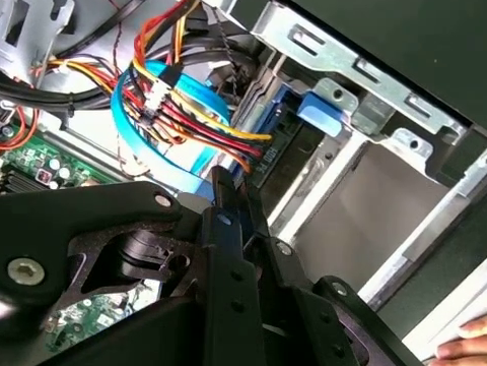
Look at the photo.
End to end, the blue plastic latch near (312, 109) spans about 0.018 metres.
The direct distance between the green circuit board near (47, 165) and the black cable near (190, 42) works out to 0.160 metres.
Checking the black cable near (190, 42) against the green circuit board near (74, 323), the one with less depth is the black cable.
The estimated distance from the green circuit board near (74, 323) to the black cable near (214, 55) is 0.279 metres.
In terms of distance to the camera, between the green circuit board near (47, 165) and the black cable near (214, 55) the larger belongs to the green circuit board.
